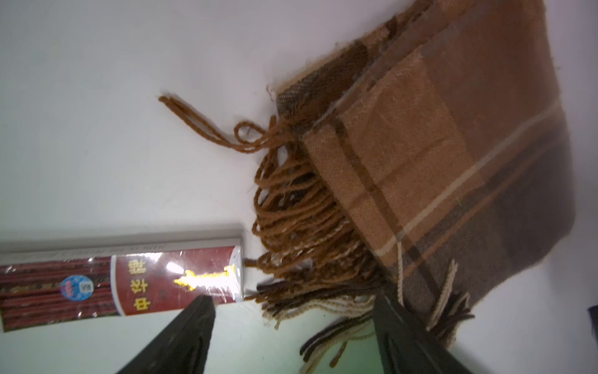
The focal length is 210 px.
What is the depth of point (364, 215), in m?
0.17
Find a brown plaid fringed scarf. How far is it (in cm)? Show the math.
Location: (420, 177)
Edge pixels: (349, 45), (456, 328)
Apparent size = sqrt((456 - 349)**2 + (328 - 45)**2) = 303 px
Real size ~ 26.3 cm
Distance from the camera = focal length * real size / apparent size = 210 * 26.3 / 303 = 18.2 cm
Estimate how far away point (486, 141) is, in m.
0.18
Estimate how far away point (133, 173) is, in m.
0.15
